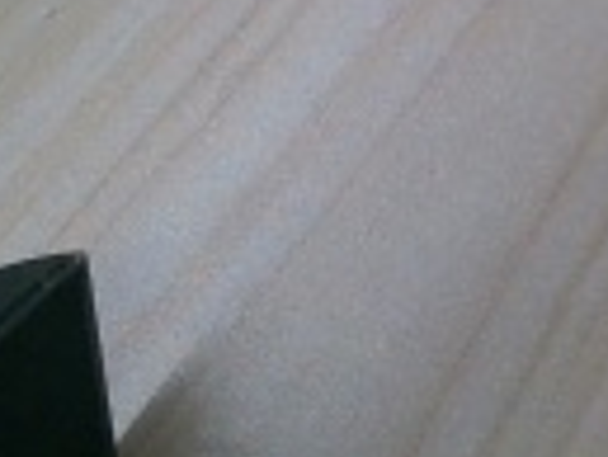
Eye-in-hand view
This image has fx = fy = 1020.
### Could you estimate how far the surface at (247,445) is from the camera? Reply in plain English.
It's 3.9 inches away.

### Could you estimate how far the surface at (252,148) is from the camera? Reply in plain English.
It's 4.5 inches away.

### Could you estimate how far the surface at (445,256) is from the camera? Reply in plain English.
It's 4.1 inches away.

